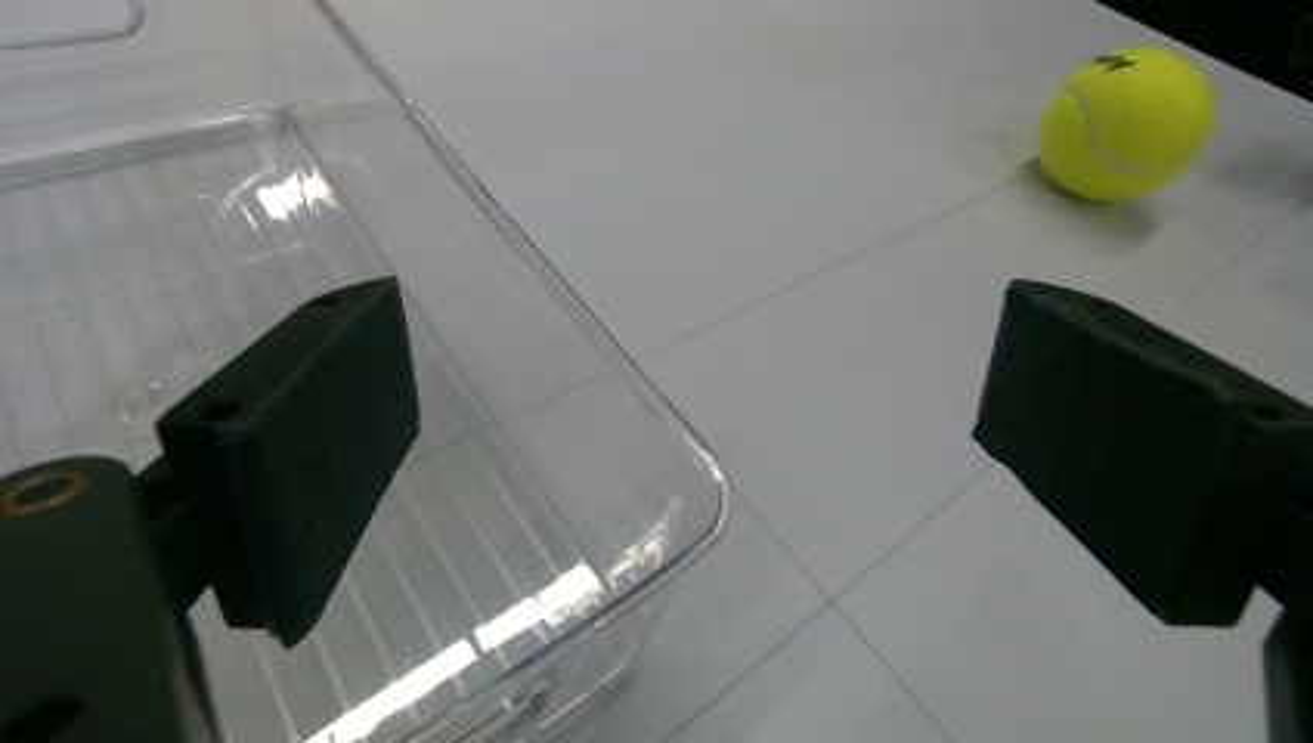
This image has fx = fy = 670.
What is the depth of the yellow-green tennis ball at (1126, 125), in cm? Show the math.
Actual size ≈ 6.3 cm
Endpoints: (1074, 74), (1175, 174)
Size in the image = √((1175 - 1074)² + (174 - 74)²) = 142 px
Distance from the camera = focal length × actual size / size in the image = 670 × 6.3 / 142 = 29.7 cm
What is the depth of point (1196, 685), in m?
0.174
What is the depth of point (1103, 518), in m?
0.077
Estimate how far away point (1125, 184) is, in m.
0.303
